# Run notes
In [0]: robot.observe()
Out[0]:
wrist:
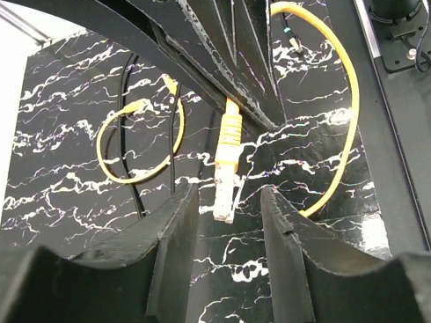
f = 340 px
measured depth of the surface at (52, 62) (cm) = 80.6
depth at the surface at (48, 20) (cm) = 84.2
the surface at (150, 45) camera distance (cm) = 13.6
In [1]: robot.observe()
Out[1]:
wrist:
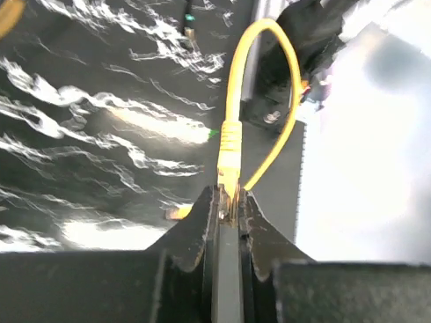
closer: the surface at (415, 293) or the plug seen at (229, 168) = surface at (415, 293)
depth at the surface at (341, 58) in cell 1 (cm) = 62.2
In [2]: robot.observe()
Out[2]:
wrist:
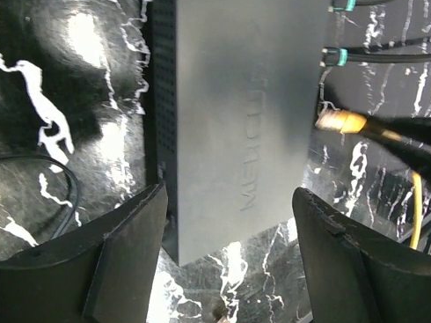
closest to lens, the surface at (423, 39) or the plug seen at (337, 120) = plug seen at (337, 120)
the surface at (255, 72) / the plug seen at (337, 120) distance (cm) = 10.0
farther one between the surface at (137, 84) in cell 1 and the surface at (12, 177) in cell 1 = surface at (137, 84) in cell 1
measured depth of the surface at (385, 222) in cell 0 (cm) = 40.4
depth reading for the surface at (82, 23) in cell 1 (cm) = 44.7
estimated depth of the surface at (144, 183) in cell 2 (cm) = 19.7
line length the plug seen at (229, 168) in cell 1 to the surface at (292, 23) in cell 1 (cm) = 34.0
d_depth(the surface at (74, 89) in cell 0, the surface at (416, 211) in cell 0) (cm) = 34.6
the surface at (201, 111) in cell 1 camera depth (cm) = 47.7
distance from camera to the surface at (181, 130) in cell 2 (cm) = 16.8
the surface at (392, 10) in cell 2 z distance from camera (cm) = 26.5
